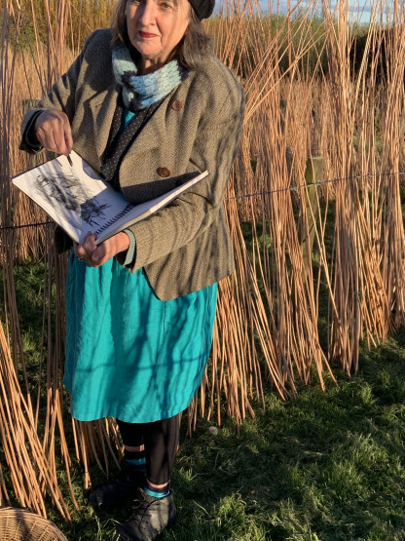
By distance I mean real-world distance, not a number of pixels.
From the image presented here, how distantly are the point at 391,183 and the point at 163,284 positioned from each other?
2.00 meters

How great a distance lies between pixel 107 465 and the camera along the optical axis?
6.90ft

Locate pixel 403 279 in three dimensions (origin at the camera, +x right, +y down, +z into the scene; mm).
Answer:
(1010, 52, 3404)

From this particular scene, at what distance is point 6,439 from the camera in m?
1.76

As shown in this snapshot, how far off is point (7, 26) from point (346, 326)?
6.47ft

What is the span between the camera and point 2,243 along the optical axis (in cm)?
179

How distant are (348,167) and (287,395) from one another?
3.34ft

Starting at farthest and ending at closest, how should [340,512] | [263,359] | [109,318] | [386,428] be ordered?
[263,359] → [386,428] → [340,512] → [109,318]

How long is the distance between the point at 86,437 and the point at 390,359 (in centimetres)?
168

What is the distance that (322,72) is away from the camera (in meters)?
2.86

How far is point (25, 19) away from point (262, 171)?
107cm

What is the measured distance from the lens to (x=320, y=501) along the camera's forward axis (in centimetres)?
203

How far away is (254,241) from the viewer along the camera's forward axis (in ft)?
8.42

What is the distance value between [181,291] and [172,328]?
4.5 inches

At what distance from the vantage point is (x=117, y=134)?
4.99ft

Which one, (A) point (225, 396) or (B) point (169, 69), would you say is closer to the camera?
(B) point (169, 69)

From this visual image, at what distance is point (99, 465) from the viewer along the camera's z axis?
6.95 ft

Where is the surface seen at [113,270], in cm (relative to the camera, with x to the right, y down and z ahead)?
(-22, 0, 156)

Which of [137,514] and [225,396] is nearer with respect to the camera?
[137,514]

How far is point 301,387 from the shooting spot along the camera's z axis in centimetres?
287

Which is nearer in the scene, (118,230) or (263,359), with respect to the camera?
(118,230)

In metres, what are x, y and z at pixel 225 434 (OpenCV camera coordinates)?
(0.09, 0.63, 2.46)

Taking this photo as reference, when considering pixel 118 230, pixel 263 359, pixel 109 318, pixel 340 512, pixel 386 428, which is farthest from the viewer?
pixel 263 359
